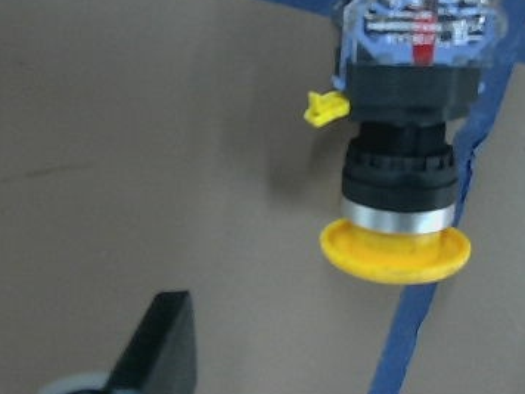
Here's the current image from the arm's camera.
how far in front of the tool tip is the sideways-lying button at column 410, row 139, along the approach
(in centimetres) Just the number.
1.4
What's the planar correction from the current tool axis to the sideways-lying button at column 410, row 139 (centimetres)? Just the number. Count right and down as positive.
+0.5, -3.7
